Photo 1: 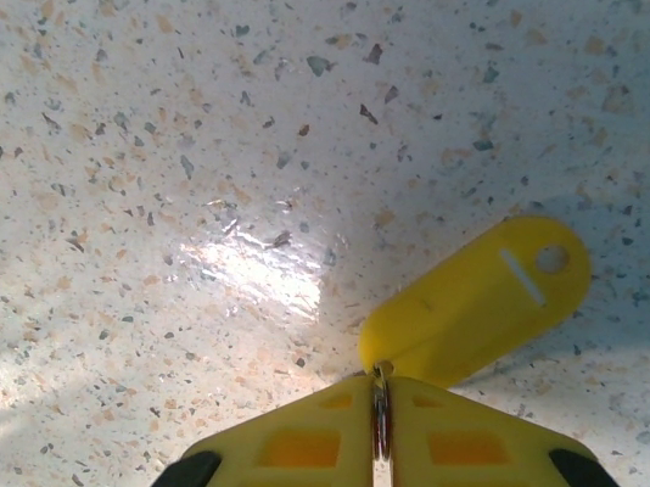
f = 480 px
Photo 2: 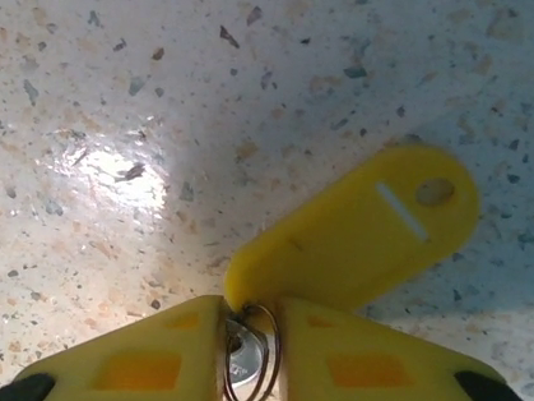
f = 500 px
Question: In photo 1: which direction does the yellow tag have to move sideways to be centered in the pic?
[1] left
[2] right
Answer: 1

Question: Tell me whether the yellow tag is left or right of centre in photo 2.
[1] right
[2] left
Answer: 1

